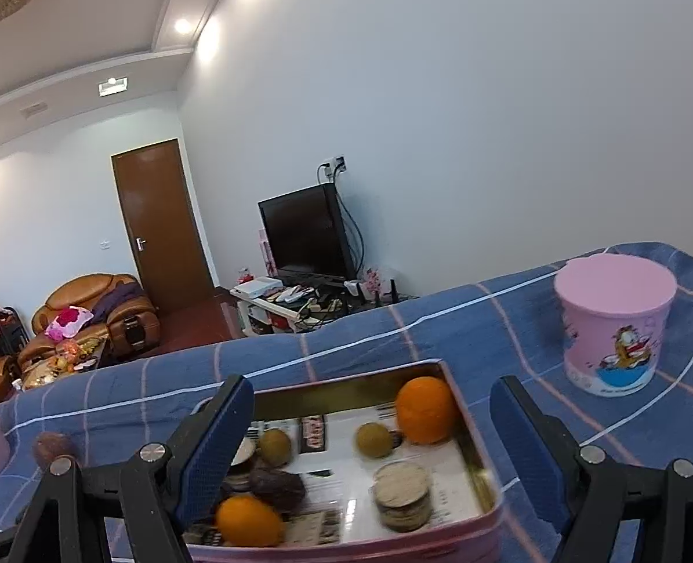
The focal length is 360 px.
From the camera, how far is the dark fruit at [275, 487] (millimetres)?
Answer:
191
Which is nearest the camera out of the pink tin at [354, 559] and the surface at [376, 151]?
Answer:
pink tin at [354, 559]
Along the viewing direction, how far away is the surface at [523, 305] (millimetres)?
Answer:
308
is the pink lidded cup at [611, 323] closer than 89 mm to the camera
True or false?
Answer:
false
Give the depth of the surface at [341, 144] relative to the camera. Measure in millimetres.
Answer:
1599
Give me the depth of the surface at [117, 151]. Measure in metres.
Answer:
3.514
